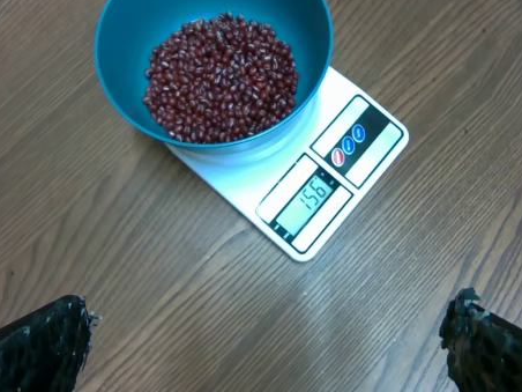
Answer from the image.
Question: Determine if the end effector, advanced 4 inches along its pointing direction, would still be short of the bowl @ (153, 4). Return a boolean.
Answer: true

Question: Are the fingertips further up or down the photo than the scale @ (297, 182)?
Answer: down

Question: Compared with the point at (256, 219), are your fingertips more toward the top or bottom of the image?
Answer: bottom

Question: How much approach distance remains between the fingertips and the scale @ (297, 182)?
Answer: 8.4 inches

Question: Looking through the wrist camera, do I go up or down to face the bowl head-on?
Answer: up

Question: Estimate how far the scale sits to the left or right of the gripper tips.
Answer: right 0.9 inches

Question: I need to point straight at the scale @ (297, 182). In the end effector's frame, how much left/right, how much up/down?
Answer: right 0.9 inches, down 2.5 inches

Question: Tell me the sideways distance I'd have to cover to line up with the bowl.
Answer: left 3.7 inches

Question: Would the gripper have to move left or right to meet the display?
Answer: right

